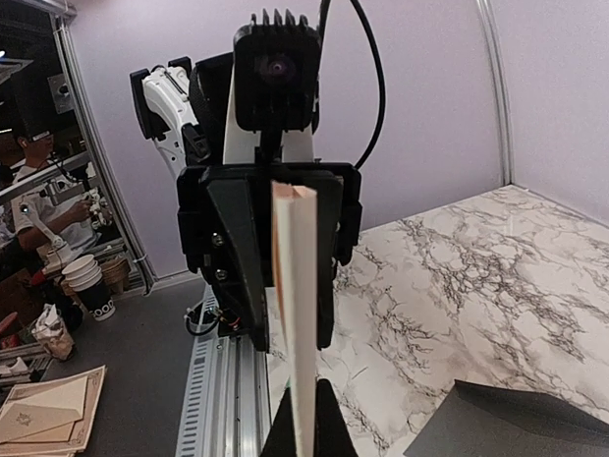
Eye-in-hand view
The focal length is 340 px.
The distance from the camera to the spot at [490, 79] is 77.5 centimetres.
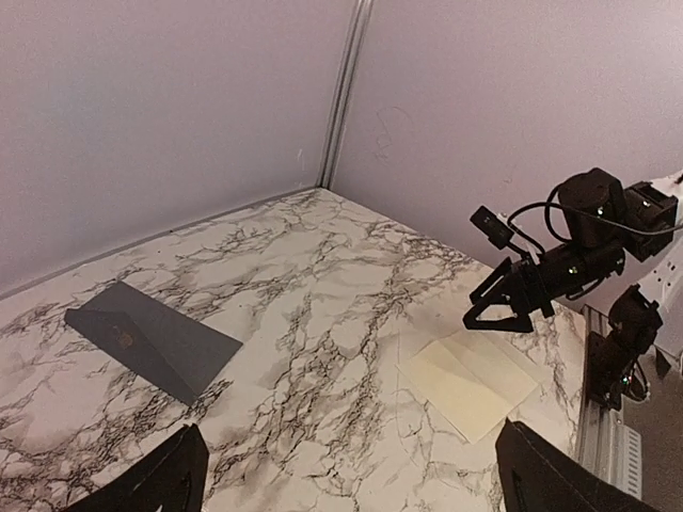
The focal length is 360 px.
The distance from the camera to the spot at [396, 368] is 43.3 centimetres.
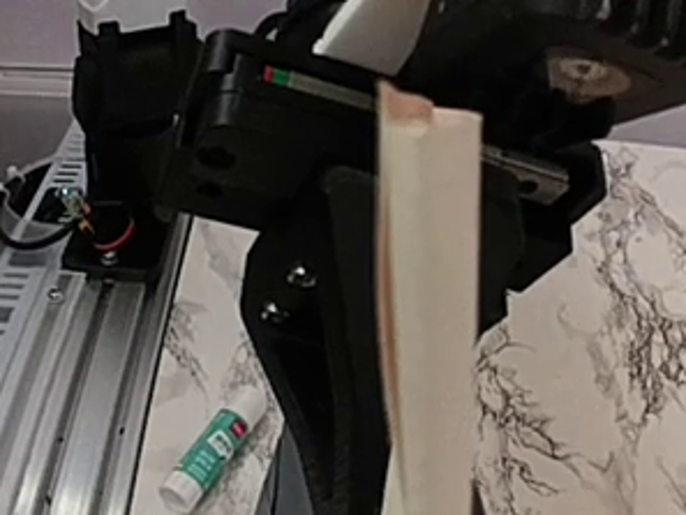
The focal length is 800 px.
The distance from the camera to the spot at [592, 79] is 11.4 centimetres.
